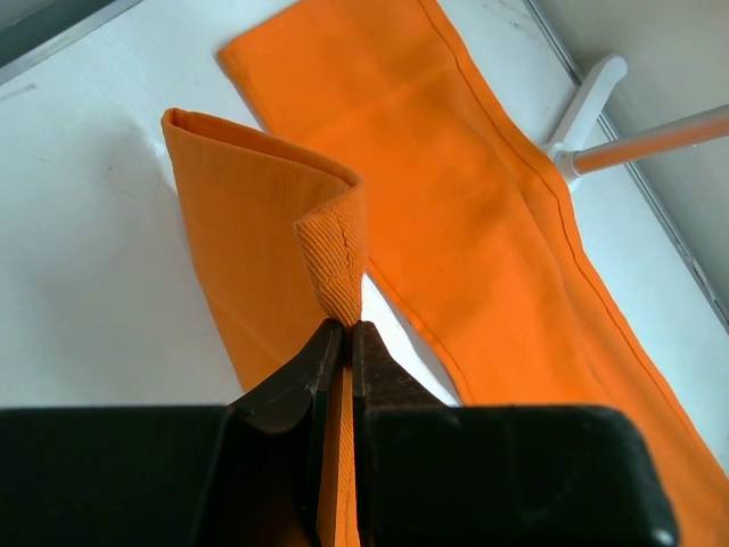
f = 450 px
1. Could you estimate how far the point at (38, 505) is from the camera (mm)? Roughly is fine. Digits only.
29
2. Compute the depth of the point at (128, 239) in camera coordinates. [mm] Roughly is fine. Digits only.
297
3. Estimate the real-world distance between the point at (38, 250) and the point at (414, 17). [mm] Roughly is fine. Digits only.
365
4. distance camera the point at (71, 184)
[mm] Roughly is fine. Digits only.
284
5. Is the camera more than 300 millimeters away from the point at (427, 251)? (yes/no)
Yes
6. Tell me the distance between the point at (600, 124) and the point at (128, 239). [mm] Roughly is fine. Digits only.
540
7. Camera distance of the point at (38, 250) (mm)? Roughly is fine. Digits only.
273
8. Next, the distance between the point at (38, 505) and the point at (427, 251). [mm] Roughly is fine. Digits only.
379
